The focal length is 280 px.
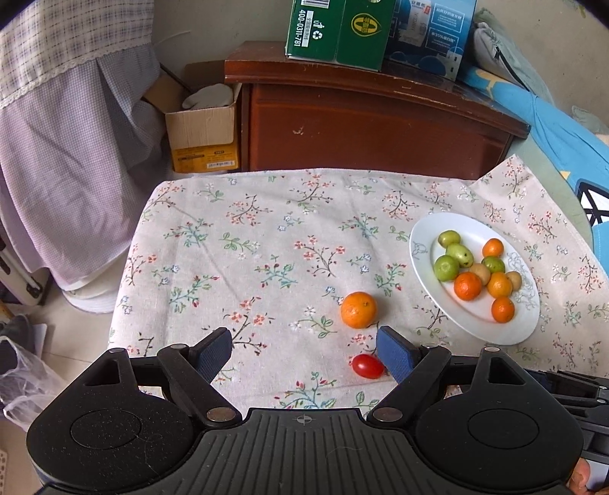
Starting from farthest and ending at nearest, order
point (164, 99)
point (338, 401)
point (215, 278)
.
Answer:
point (164, 99)
point (215, 278)
point (338, 401)

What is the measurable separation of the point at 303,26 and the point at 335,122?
138 millimetres

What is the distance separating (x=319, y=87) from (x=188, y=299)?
0.283 meters

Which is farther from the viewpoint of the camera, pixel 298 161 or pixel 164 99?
pixel 164 99

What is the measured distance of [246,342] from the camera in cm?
22.9

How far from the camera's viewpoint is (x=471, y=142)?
14.92 inches

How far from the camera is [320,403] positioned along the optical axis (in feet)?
0.661

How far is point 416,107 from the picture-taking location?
329 millimetres

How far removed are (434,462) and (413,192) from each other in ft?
1.375

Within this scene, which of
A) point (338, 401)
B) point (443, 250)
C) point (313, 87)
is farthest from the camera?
point (443, 250)

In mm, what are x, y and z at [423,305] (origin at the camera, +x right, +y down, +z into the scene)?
(123, 44, 275)

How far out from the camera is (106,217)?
418 millimetres

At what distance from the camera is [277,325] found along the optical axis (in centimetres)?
24.4

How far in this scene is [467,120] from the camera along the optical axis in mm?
346

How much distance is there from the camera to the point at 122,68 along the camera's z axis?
0.987 ft

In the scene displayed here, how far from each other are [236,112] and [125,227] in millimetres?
291

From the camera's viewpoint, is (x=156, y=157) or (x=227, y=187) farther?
(x=156, y=157)

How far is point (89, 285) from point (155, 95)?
1.364 ft

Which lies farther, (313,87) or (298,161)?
(298,161)

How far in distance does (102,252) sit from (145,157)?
201 mm

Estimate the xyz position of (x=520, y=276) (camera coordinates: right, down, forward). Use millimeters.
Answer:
(272, 17, 285)

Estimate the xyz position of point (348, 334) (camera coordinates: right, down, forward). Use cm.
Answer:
(3.8, 6.4, 24.6)

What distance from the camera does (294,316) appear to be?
25.2 cm
